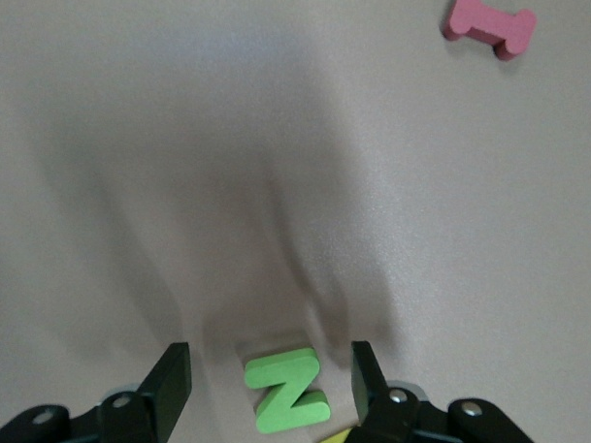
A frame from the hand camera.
Depth of the surface at (x=154, y=149) from the viewer? Roughly is fine.
Answer:
15 cm
Say the depth of the surface at (x=11, y=400). Roughly is fine.
Answer:
16 cm
Please tell me the depth of the surface at (x=420, y=272) as seen from the camera. Roughly is fine.
Answer:
16 cm
i need the depth for the surface at (x=525, y=357)
Roughly is fine.
Answer:
16 cm
distance from camera to the surface at (x=213, y=57)? Roughly is fine.
Answer:
15 cm
Please tell me the depth of the surface at (x=202, y=320) as seen from the camera. Roughly is fine.
Answer:
16 cm
